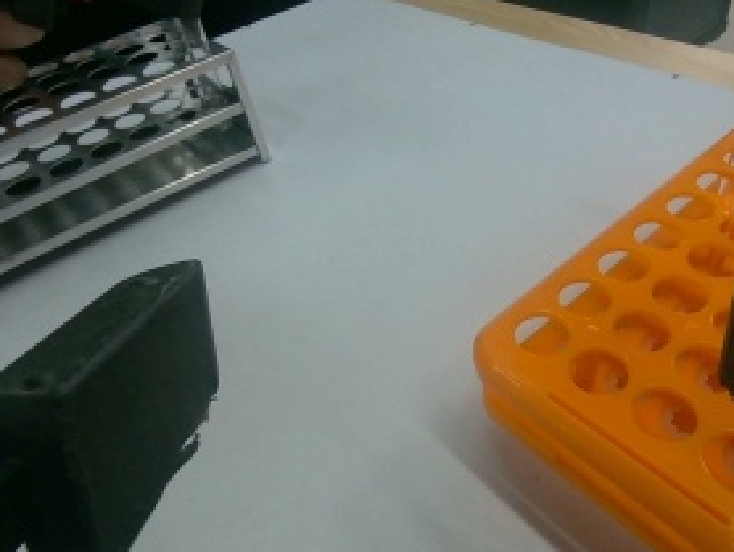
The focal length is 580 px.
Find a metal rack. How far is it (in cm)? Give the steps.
Position in the image: (1, 178)
Opposite edges: (1, 93), (70, 239)
Size in pixels = sqrt((70 - 1)**2 + (239 - 93)**2) = 161 px
Real size ~ 8.9 cm
Depth = focal length * real size / size in pixels = 580 * 8.9 / 161 = 32.1 cm
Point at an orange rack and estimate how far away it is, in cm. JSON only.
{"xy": [598, 355], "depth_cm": 18.1}
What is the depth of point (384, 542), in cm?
19.2
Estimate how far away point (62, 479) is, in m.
0.061
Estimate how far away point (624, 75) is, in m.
0.416
